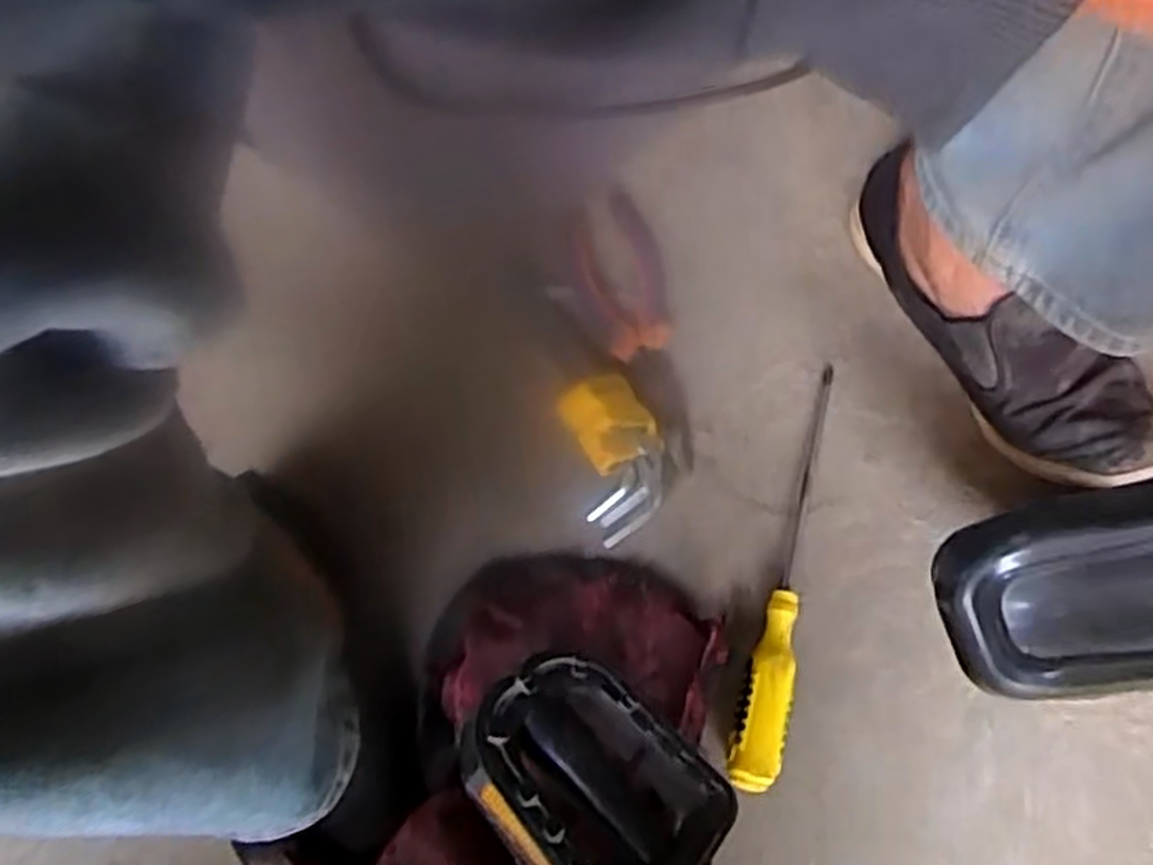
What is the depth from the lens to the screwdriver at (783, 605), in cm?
55.0
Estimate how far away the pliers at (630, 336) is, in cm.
61.1
